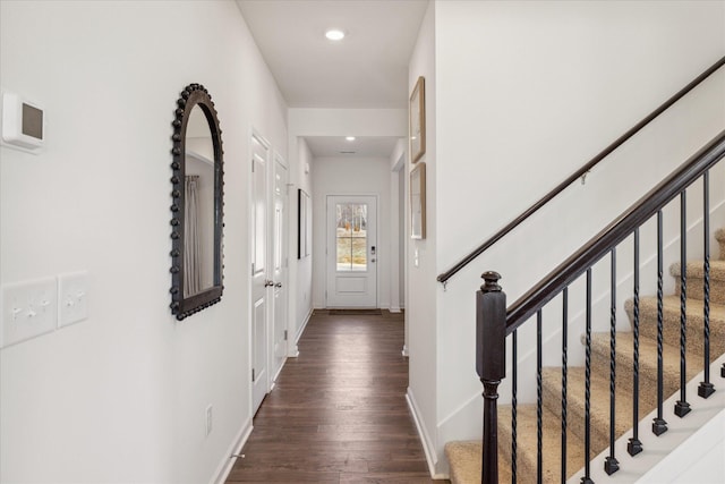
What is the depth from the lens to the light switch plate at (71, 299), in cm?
111.5
